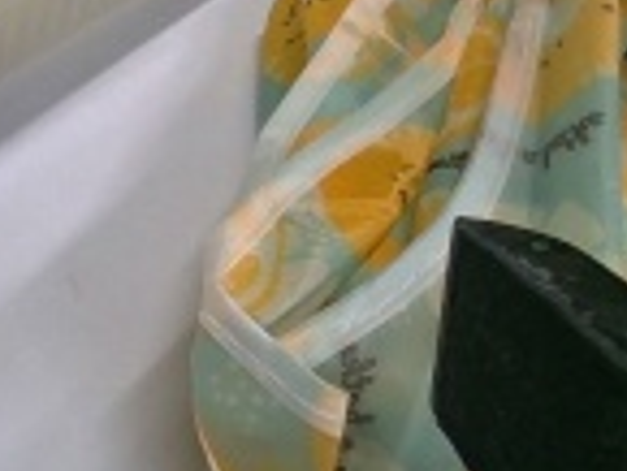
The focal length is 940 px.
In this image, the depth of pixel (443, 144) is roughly 7.8 inches.
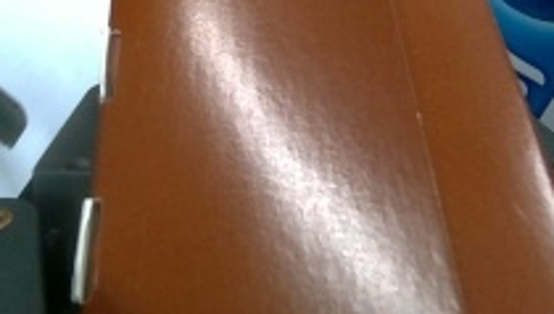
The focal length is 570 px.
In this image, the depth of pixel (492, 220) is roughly 2.8 inches.
